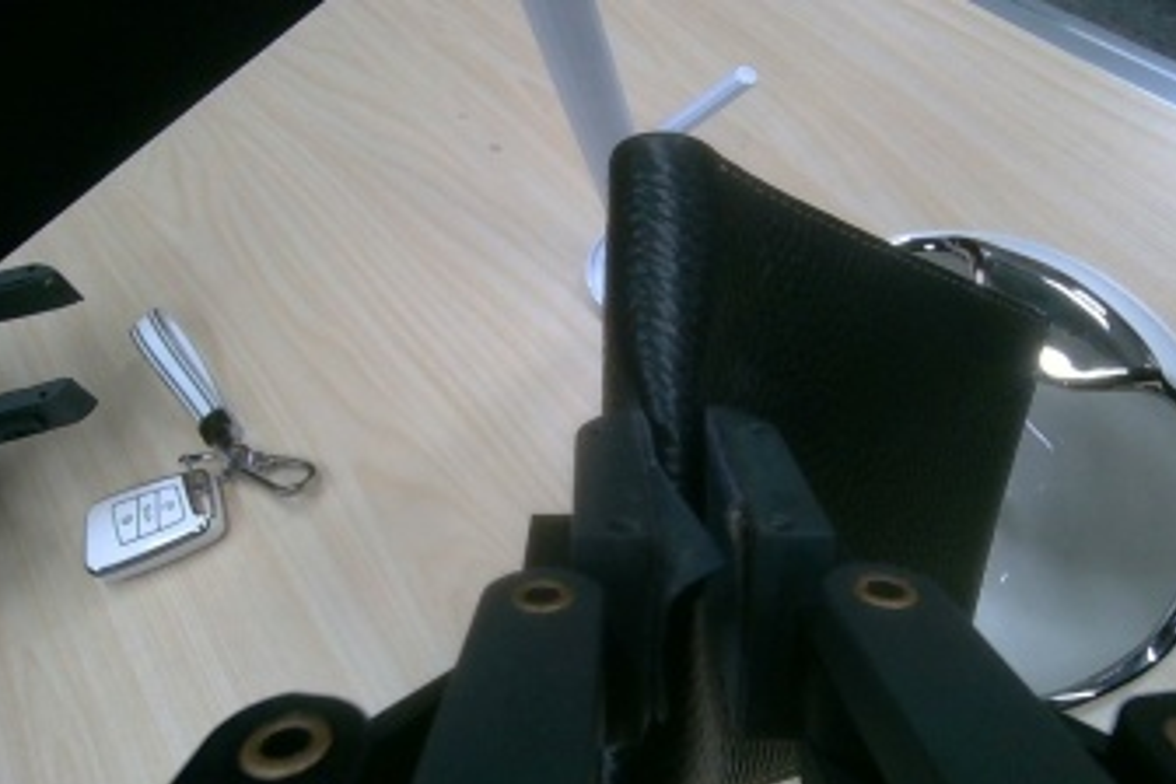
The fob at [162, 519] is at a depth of 34.3cm.
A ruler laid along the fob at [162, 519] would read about 6.9cm.
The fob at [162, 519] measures 3.7cm across.
